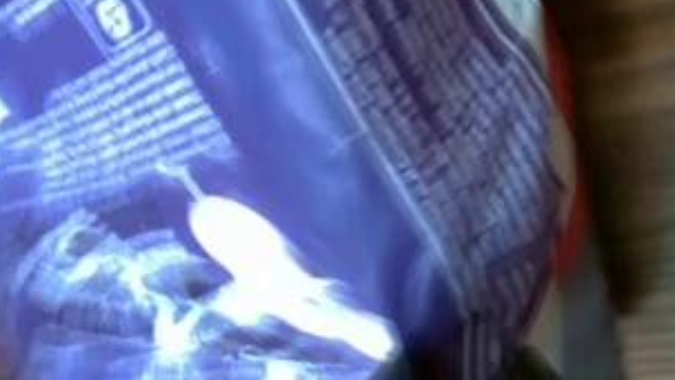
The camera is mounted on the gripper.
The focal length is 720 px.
Q1. From where this photo was taken, how far away is the purple packet at (x=180, y=103) in mm?
A1. 93 mm.

Q2. How far does the camera sit from the point at (x=542, y=203) in mm?
A2. 89 mm.

Q3. Which object has the greater depth, the point at (x=378, y=343) or the point at (x=49, y=190)?
A3. The point at (x=49, y=190).

Q4. Who's farther from the camera here, the point at (x=378, y=310) or the point at (x=633, y=125)?
A4. The point at (x=633, y=125).

Q5. Would you say the point at (x=449, y=187) lies more than 200 mm from where the camera is? True or false?
A5. False.

